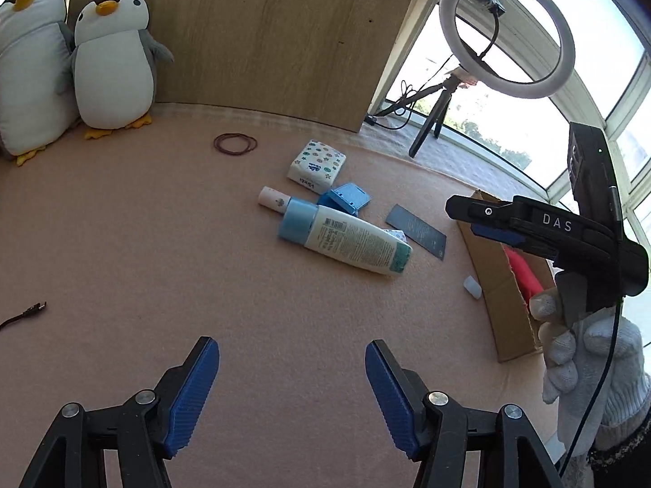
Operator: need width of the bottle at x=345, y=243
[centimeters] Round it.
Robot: approx. 5 cm
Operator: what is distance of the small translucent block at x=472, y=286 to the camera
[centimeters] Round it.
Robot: approx. 32 cm
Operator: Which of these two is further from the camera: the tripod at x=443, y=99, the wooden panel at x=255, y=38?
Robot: the tripod
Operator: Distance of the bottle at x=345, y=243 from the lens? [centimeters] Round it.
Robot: approx. 27 cm
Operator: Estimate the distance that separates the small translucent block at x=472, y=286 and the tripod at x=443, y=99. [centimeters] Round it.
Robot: approx. 36 cm
